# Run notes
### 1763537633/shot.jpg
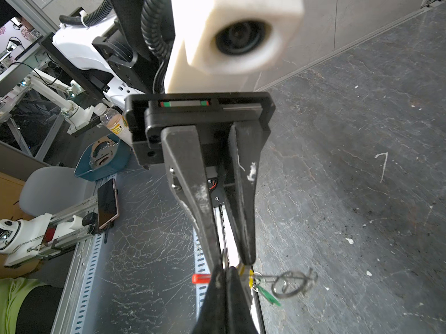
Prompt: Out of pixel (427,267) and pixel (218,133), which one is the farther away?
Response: Pixel (427,267).

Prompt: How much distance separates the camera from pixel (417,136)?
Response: Roughly 37.8 cm.

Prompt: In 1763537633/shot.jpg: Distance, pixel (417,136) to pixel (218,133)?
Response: Roughly 47.4 cm.

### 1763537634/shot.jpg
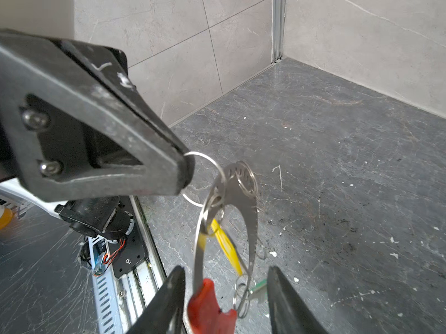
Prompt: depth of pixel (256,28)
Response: Roughly 69.8 cm.

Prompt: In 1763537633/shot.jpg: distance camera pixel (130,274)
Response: Roughly 50.1 cm.

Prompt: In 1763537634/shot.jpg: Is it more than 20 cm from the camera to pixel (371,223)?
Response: Yes.

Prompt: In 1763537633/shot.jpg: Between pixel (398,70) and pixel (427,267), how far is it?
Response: Roughly 43.3 cm.

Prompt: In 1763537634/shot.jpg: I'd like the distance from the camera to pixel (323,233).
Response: Roughly 35.3 cm.

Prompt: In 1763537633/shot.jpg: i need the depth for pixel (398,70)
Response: Roughly 46.6 cm.

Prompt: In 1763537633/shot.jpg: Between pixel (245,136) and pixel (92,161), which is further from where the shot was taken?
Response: Pixel (92,161).

